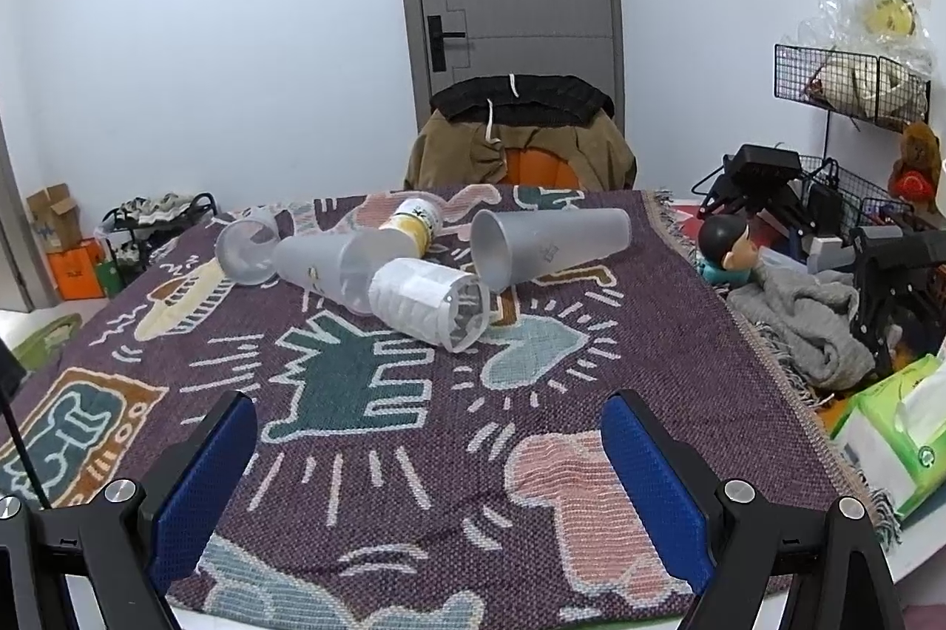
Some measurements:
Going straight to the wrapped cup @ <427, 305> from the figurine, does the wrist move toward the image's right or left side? left
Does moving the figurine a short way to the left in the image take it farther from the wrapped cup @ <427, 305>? no
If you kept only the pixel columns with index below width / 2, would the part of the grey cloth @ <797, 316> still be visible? no
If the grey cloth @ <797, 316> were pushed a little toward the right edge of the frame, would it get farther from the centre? yes
